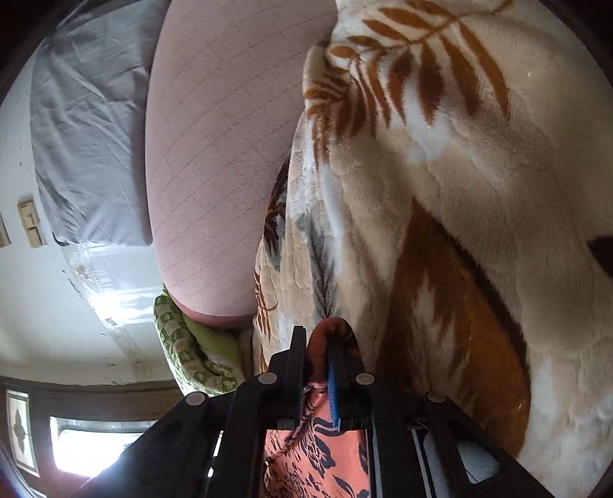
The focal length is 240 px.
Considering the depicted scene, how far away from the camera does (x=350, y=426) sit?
0.067m

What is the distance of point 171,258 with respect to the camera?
372 millimetres

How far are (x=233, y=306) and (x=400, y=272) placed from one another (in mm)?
389

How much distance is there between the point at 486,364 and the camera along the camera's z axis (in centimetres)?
7.3

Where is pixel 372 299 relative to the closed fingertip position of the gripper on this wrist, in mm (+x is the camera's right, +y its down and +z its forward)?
(36, -19, 7)

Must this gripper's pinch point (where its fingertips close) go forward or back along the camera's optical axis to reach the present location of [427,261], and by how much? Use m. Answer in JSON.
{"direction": "back", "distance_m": 0.031}

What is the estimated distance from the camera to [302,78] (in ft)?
0.645

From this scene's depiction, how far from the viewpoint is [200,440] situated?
50 mm

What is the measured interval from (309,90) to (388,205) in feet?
0.383

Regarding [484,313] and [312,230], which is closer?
[484,313]

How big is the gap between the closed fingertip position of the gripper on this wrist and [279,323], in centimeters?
17.4

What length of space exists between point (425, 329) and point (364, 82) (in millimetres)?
148

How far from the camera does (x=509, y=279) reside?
6.6cm

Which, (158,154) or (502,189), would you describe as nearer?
(502,189)

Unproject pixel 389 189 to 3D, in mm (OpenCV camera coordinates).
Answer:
(40, -41, 110)

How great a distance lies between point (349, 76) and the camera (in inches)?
4.72

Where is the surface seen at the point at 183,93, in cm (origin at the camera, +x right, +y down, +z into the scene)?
(-15.5, -21.4, 19.4)

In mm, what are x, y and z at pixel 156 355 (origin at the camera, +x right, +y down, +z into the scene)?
(-829, 464, 1009)

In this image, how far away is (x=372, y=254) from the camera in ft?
0.420

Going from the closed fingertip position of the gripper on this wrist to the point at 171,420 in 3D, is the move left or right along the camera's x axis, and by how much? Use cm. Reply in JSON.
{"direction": "left", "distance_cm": 4.4}

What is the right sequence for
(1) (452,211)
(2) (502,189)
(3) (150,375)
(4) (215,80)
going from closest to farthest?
(2) (502,189), (1) (452,211), (4) (215,80), (3) (150,375)

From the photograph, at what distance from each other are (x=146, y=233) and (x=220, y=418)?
50.3 cm

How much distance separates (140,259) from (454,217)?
1652 millimetres

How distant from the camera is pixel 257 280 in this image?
370 mm

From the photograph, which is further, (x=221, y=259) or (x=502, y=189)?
(x=221, y=259)

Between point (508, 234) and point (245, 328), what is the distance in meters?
0.520

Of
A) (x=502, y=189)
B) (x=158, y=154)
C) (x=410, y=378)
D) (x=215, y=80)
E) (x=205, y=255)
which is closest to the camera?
(x=502, y=189)
